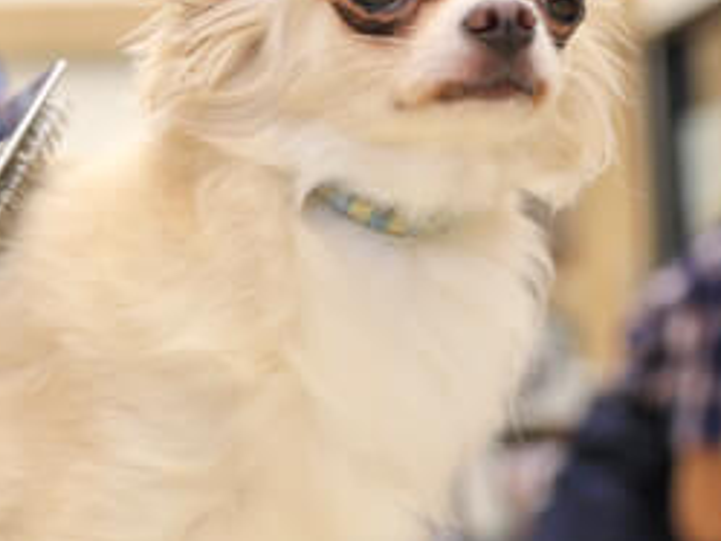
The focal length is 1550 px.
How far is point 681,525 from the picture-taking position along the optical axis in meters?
2.40

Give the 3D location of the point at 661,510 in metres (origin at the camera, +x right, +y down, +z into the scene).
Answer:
(0.48, 0.38, 2.53)

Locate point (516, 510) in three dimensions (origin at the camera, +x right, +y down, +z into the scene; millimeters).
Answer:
(331, 513, 3344)

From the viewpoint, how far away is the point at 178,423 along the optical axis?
2.52 ft

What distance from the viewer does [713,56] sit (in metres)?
4.31

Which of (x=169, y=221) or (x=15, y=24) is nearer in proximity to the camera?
(x=169, y=221)

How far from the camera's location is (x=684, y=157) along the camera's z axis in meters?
4.40

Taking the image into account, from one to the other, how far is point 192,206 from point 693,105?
3755 mm

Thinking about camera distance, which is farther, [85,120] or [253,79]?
[85,120]

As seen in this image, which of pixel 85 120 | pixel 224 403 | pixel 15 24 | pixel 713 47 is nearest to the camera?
pixel 224 403

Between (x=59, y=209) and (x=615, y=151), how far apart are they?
1.01ft

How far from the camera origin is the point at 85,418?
0.79 m

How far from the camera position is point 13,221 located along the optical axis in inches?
33.6

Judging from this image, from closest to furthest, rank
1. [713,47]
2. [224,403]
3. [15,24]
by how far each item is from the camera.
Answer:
[224,403], [15,24], [713,47]

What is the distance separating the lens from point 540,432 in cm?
325

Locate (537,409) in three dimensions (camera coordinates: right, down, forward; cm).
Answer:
(42, 34, 381)

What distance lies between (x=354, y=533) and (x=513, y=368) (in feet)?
0.42

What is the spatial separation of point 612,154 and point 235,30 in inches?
8.7

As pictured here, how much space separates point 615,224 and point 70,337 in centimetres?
340

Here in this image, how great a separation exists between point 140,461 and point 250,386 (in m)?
0.07

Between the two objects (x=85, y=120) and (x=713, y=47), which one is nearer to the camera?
(x=85, y=120)

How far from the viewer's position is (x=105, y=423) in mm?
778

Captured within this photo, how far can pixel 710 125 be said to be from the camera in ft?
14.0
